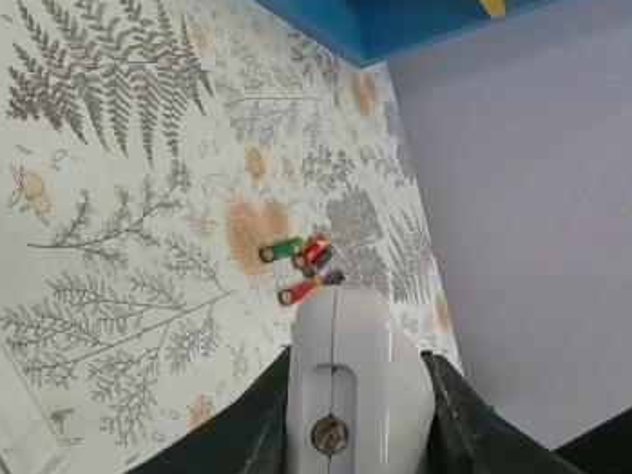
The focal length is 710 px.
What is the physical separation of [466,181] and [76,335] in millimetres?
573

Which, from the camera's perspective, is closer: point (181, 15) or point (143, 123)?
point (143, 123)

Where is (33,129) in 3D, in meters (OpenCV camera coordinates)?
(-0.112, -0.043, 0.295)

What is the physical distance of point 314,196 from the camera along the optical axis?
0.518m

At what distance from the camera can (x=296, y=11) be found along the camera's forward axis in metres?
0.536

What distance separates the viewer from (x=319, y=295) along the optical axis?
10.6cm

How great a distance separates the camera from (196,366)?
0.349m

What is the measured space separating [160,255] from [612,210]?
0.543m

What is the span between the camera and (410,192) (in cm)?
73.1

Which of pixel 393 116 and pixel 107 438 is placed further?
pixel 393 116

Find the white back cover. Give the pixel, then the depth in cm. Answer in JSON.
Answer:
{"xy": [0, 406], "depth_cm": 24.7}

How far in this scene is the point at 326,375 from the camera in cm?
9.8

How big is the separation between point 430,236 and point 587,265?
17.6 cm

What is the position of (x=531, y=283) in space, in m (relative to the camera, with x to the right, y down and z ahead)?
(0.239, 0.051, 0.769)

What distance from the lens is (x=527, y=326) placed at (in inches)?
30.56

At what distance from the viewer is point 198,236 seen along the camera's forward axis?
0.378 meters

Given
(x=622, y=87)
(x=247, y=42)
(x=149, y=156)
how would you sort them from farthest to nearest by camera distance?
(x=622, y=87), (x=247, y=42), (x=149, y=156)

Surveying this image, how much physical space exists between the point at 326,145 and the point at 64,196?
28.9 cm

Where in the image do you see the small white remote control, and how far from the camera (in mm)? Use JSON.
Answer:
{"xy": [344, 456], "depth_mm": 92}
